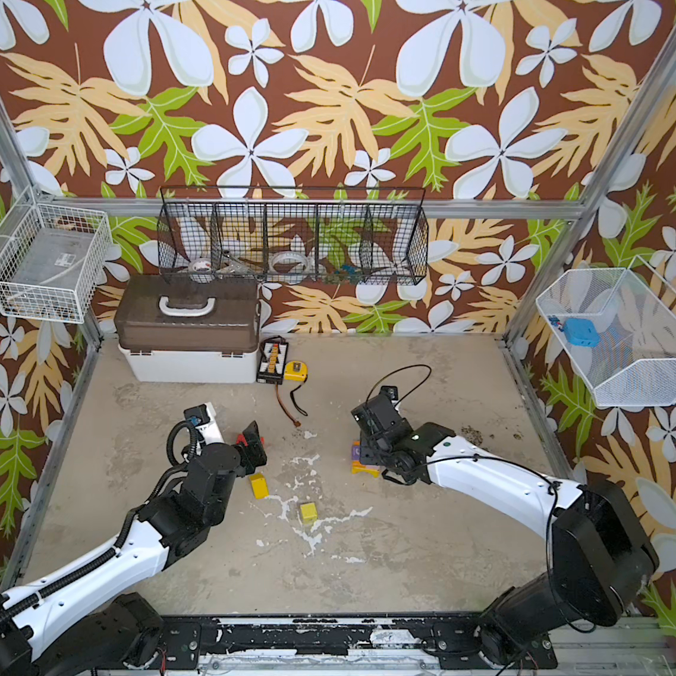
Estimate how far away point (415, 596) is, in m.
0.813
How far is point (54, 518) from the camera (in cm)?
90.9
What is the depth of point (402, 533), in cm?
88.3
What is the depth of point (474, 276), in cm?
112.1
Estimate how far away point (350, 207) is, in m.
0.932
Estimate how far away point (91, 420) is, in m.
1.067
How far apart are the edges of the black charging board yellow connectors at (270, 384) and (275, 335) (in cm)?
15.6
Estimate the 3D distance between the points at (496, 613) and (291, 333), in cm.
83.9
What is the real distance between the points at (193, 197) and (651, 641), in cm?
122.6
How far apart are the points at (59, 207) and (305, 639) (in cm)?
97.7
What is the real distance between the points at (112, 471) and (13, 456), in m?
0.196
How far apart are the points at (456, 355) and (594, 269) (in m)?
0.368
